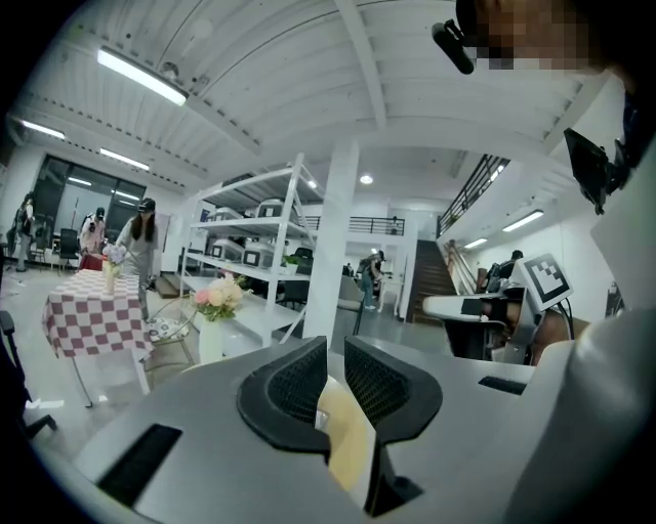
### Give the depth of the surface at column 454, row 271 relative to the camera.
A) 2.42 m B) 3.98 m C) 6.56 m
B

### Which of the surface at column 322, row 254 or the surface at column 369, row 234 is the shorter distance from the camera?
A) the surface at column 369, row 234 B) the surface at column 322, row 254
B

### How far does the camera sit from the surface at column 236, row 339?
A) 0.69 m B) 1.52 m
B

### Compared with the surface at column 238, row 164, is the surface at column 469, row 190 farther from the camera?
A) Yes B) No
A

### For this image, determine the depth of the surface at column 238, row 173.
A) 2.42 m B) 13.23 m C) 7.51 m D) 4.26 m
A

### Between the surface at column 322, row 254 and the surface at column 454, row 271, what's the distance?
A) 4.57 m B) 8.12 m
A

